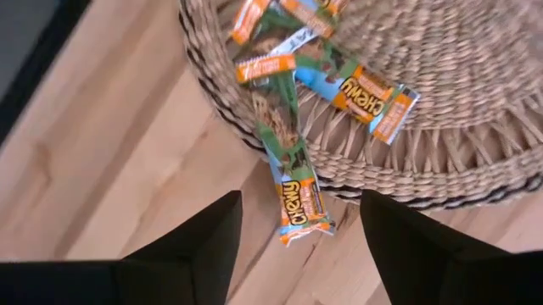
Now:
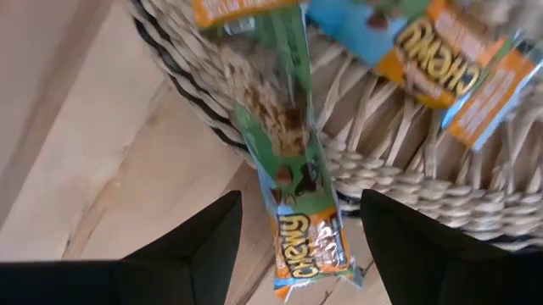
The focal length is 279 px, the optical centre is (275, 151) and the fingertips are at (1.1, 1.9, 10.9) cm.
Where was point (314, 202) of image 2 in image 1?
[302, 174]
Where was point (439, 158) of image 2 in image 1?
[374, 153]
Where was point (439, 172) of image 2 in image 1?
[374, 161]
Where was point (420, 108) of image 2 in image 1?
[360, 124]
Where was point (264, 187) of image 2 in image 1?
[273, 169]
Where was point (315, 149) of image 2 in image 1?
[301, 144]
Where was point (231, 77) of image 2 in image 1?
[257, 107]
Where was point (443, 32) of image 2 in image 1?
[363, 84]
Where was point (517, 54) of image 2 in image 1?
[403, 95]
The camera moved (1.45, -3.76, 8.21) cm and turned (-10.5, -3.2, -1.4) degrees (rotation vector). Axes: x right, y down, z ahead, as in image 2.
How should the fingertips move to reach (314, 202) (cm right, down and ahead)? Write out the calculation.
Match in image 1: (302, 174)
Lens distortion: small
Without the rotation = (302, 174) rotated by (10.5, 3.2, 1.4) degrees = (318, 124)
Parallax in y = 124 − 202 = -78 px
Pixels from centre = 124 − 151 = -27 px
Depth = (focal length × move down − pixels from centre × move ahead) ÷ parallax = (279 × (-3.76) − (-27) × 8.21) ÷ (-78) = (-1049.04 − (-221.67)) ÷ (-78) = -827.37 ÷ (-78) = 10.6 cm
Right of the camera = (x − centre x) × depth ÷ focal length = (314 − 275) × 10.6 ÷ 279 = 1.5 cm
Down from the camera = (y − centre y) × depth ÷ focal length = (202 − 151) × 10.6 ÷ 279 = 1.9 cm
From the fingertips = (right, down, depth) − fingertips = (1.5, 1.9, 10.6) − (1.1, 1.9, 10.9) = (0.4, 0.0, -0.3) cm
Would the fingertips close on that exact spot? yes
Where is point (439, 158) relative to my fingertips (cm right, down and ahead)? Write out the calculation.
Match in image 1: (374, 153)
Lens distortion: small
Without the rotation = (374, 153) rotated by (10.5, 3.2, 1.4) degrees = (394, 104)
Parallax in y = 104 − 158 = -54 px
Pixels from centre = 104 − 151 = -47 px
Depth = (focal length × move down − pixels from centre × move ahead) ÷ parallax = (279 × (-3.76) − (-47) × 8.21) ÷ (-54) = (-1049.04 − (-385.87)) ÷ (-54) = -663.17 ÷ (-54) = 12.3 cm
Right of the camera = (x − centre x) × depth ÷ focal length = (439 − 275) × 12.3 ÷ 279 = 7.2 cm
Down from the camera = (y − centre y) × depth ÷ focal length = (158 − 151) × 12.3 ÷ 279 = 0.3 cm
From the fingertips = (right, down, depth) − fingertips = (7.2, 0.3, 12.3) − (1.1, 1.9, 10.9) = (6.1, -1.6, 1.4) cm
Would the fingertips close on that exact spot? no
